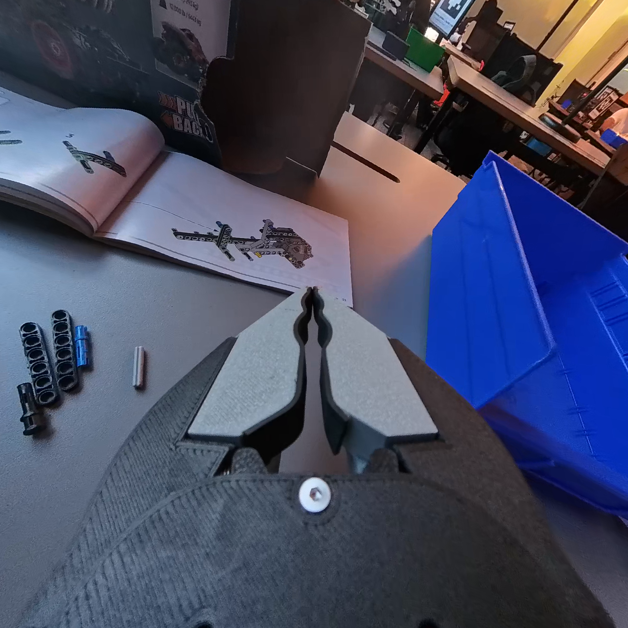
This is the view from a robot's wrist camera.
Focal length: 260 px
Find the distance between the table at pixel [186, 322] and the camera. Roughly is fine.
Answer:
17 centimeters or so.
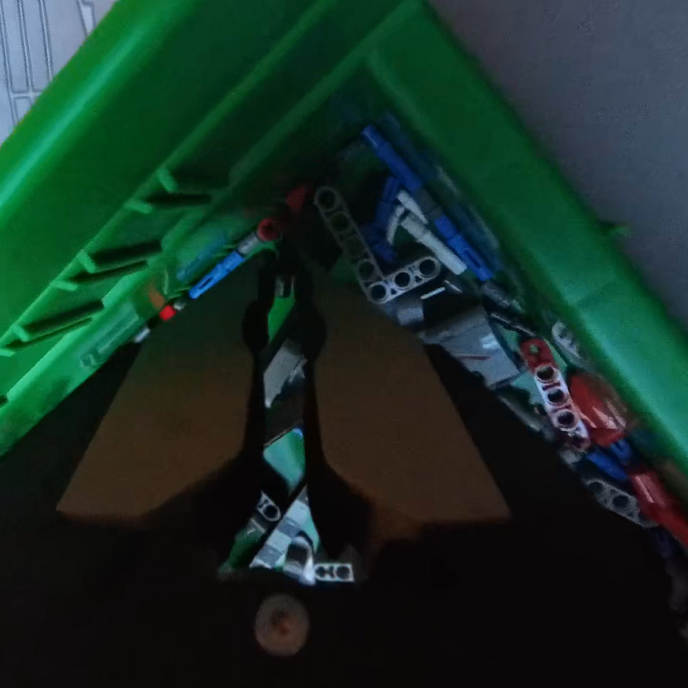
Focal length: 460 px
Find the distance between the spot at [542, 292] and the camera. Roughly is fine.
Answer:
10 centimeters or so.
